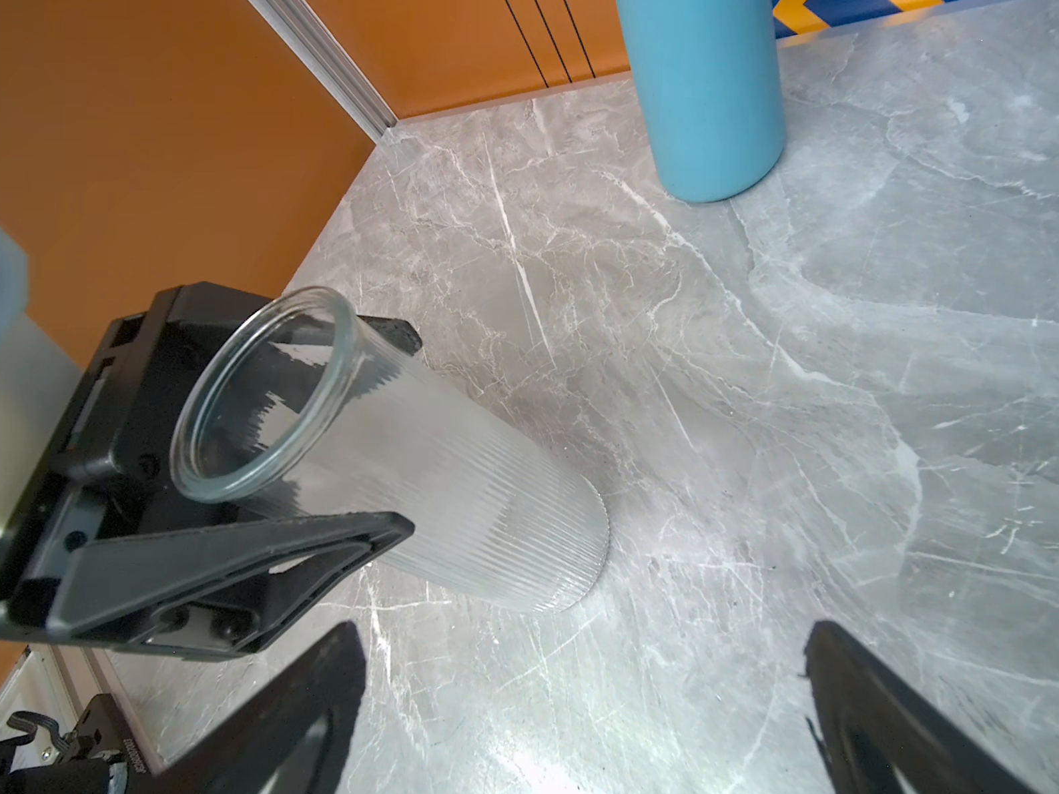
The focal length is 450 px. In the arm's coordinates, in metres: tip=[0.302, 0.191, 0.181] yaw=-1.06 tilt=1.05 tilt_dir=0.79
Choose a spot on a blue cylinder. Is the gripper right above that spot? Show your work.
Blue cylinder: at (699, 45)
Where the gripper would land: (723, 654)
Error right in the image ≈ 0.054 m (measured parallel to the ground, though from here the point appears left of the landing spot)
Error up in the image ≈ 0.286 m
Image right, in the arm's axes = (cos(yaw), sin(yaw)) = (cos(-1.06), sin(-1.06)) = (0.489, -0.872)
Image up, in the arm's axes = (-sin(yaw), cos(yaw)) = (0.872, 0.489)
Move = error right × image right + error up × image up = 0.054 × (0.489, -0.872) + 0.286 × (0.872, 0.489) = (0.276, 0.093) m
New position = tip + move = (0.302, 0.191) + (0.276, 0.093) = (0.578, 0.284) m
Distance to move = √(0.276² + 0.093²) = 0.291 m
Lined up (within 0.02 m)? 0.291 ≥ 0.02, so no
